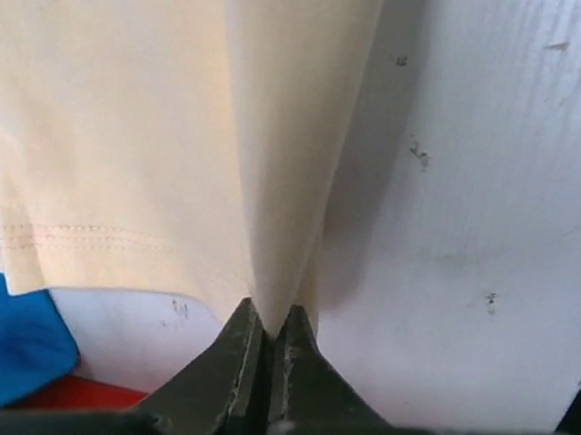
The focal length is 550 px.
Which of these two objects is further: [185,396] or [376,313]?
[376,313]

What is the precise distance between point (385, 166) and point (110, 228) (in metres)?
0.093

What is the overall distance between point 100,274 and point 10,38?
0.078 meters

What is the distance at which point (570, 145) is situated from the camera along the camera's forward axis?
0.130m

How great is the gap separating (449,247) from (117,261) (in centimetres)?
10.8

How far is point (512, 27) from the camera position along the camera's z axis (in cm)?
11.9

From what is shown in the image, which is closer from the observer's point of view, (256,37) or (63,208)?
(256,37)

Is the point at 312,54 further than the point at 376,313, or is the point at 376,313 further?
the point at 376,313

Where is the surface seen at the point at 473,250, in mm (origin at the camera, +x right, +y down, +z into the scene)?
(51, 9, 153)

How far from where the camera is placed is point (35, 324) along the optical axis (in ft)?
0.713

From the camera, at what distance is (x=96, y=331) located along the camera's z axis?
0.218 m

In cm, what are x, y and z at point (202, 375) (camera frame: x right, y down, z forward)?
(-1.5, 2.7, 9.2)

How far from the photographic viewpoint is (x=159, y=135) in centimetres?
15.6

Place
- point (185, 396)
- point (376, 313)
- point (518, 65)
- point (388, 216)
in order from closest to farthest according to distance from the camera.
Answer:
point (185, 396), point (518, 65), point (388, 216), point (376, 313)

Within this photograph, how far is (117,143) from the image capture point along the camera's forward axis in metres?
0.162

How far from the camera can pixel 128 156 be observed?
16.3cm

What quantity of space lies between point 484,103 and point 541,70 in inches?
0.53

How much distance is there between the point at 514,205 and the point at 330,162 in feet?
0.160

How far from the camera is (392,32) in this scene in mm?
126

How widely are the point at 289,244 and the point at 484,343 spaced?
2.93 inches

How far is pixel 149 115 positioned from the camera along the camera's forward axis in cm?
15.4

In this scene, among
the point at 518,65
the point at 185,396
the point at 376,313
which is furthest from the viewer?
the point at 376,313

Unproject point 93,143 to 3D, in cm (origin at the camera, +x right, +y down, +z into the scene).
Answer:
(-5.8, -2.2, 16.5)
